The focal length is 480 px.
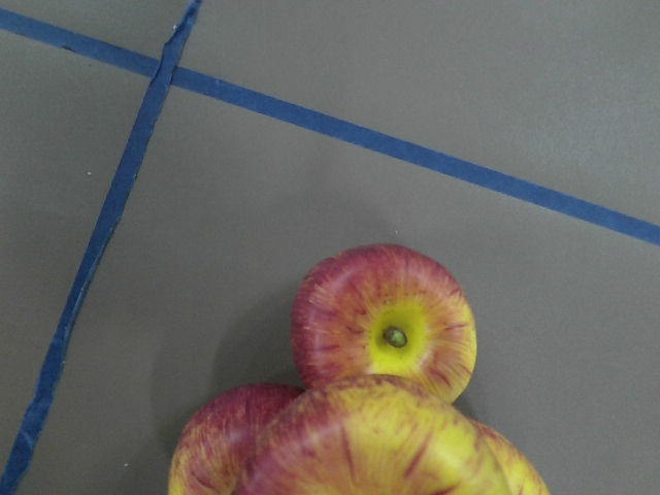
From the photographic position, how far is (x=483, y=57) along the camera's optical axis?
0.241 metres

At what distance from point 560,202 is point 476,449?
0.498 ft

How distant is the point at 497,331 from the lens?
0.228 metres

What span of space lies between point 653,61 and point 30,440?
1.155 ft

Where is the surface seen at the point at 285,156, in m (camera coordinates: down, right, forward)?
(-0.045, -0.022, 0.230)

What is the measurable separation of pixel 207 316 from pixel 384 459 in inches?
4.83

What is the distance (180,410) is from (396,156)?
0.155 meters

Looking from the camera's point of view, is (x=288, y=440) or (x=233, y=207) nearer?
(x=288, y=440)

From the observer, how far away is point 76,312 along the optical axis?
0.215 m

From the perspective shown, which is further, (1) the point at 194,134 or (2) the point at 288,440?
(1) the point at 194,134

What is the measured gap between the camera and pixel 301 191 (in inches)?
9.00

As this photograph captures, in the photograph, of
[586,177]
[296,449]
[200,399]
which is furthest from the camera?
[586,177]

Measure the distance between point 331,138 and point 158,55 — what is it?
0.305 ft

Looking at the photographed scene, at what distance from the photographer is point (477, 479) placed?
0.401 ft

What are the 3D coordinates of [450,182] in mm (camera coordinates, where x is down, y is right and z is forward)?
(-33, 59, 234)

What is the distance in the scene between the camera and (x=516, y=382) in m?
0.226

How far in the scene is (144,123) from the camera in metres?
0.226

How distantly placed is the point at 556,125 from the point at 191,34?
0.610 feet

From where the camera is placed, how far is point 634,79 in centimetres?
24.5

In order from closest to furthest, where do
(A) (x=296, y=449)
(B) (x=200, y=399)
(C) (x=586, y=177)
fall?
(A) (x=296, y=449)
(B) (x=200, y=399)
(C) (x=586, y=177)

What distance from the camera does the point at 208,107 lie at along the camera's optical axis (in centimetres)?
22.9

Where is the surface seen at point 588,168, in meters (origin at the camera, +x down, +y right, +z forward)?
(-0.040, 0.129, 0.238)

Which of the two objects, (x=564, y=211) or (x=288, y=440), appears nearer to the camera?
(x=288, y=440)
